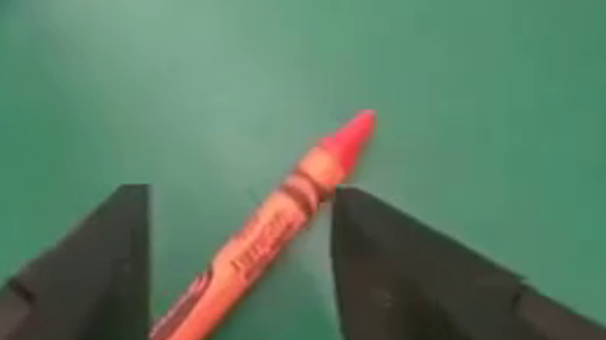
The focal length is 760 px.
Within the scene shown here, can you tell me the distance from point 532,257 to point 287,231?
48mm

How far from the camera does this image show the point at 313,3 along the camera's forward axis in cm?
16.8

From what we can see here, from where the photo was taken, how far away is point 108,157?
0.16 meters

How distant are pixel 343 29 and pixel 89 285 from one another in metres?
0.11

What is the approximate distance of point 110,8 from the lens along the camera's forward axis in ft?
0.54

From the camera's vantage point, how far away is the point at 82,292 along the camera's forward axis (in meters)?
0.07

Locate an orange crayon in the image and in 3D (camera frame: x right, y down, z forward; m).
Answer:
(252, 255), at (-0.011, 0.017, 0.153)

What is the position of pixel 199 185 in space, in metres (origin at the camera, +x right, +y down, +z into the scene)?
(-0.022, 0.003, 0.158)

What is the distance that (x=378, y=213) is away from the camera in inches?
3.91

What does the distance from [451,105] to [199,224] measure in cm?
5.8

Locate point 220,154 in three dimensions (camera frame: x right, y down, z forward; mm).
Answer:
(-18, -3, 159)

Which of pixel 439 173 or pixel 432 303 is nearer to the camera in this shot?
pixel 432 303

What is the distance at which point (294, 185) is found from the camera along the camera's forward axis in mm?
158

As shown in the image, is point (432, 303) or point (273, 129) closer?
point (432, 303)

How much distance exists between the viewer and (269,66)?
16.4 cm

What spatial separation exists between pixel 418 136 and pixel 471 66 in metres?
0.02

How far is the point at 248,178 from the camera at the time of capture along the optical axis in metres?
0.16
